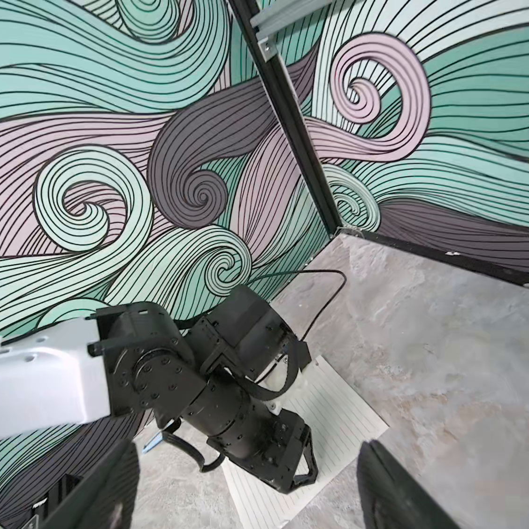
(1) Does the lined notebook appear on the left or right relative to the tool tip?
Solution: right
